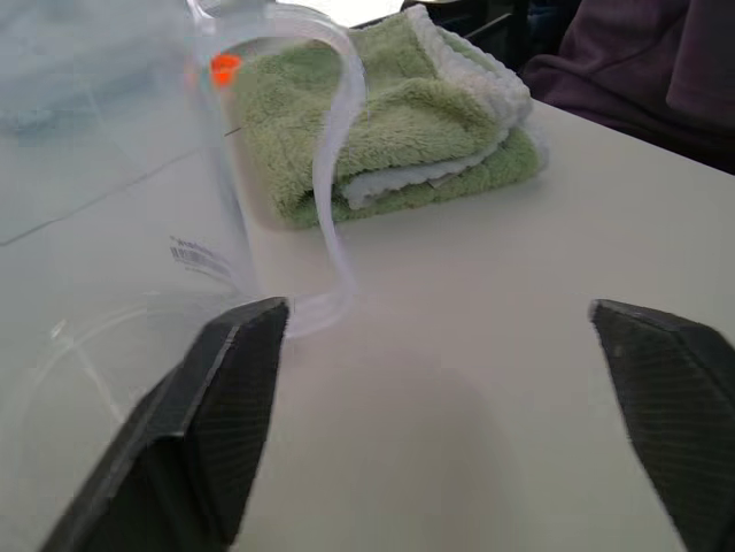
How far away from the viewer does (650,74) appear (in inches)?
15.21

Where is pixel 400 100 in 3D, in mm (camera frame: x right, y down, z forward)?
(18, -80, 206)

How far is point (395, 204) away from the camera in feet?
0.644

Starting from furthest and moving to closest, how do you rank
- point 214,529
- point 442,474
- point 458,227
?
point 458,227 > point 442,474 > point 214,529

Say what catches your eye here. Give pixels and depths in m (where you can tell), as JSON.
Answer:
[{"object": "green towel", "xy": [391, 138], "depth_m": 0.193}, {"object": "clear cup", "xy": [231, 173]}]

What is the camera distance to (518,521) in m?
0.104

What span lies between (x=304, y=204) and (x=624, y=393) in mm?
141

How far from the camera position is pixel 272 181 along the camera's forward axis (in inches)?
7.32

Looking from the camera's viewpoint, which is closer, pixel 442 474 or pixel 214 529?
pixel 214 529

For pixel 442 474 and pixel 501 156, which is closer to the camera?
pixel 442 474

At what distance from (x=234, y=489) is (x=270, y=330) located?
0.089 ft

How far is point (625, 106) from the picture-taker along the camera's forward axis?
0.420m

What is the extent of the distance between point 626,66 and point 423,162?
328 millimetres

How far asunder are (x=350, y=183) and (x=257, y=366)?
0.133 meters

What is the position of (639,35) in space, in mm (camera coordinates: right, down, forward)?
(246, -213, 396)

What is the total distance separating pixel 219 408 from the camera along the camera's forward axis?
0.208ft

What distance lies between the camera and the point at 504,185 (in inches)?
8.14

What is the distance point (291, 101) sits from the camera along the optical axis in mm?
212
